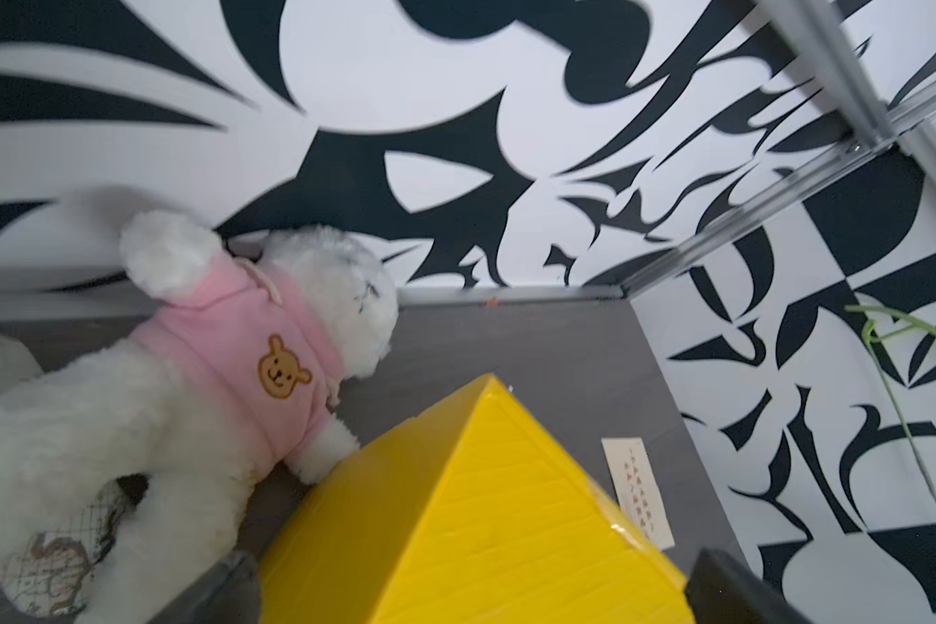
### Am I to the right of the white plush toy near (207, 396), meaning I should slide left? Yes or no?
Yes

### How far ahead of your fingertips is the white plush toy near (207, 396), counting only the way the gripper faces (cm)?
16.2 cm

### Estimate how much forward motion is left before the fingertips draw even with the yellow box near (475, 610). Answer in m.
0.048 m

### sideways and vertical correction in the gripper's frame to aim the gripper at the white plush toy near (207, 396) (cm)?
Left by 15.5 cm, down by 7.3 cm

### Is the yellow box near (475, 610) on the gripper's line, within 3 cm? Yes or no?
No

